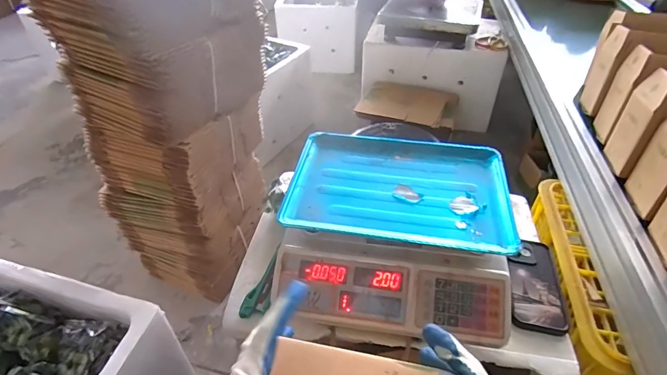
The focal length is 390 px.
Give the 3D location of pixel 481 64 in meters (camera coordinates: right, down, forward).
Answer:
(0.526, -0.438, 1.378)

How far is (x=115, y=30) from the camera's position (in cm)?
51.1

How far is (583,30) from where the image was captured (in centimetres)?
166.9

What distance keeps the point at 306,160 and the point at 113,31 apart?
0.331 meters

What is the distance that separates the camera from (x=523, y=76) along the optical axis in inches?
44.44

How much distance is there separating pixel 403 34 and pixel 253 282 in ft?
3.726

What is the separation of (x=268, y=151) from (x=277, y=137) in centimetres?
6.0

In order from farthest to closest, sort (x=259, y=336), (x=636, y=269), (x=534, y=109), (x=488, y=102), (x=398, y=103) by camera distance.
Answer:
(x=488, y=102) > (x=398, y=103) > (x=534, y=109) > (x=636, y=269) > (x=259, y=336)

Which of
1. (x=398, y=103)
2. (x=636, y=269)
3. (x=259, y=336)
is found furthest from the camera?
(x=398, y=103)

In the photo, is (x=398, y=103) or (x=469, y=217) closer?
(x=469, y=217)

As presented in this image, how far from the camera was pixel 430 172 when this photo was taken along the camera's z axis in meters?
0.662

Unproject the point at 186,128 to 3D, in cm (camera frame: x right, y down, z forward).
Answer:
(-24.0, -9.6, 63.0)

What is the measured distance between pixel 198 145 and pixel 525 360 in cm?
59.6

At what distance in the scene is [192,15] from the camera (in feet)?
1.876

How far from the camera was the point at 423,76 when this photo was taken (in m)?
1.435

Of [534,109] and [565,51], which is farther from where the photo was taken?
[565,51]

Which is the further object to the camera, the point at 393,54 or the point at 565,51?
the point at 565,51

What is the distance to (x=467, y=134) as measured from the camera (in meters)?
1.527

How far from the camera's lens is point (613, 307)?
572 millimetres

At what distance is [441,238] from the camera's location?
563 mm

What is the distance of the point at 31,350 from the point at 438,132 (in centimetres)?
112.6

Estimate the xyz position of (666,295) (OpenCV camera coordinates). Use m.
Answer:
(0.434, 0.140, 0.505)

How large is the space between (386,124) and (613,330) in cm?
77.8
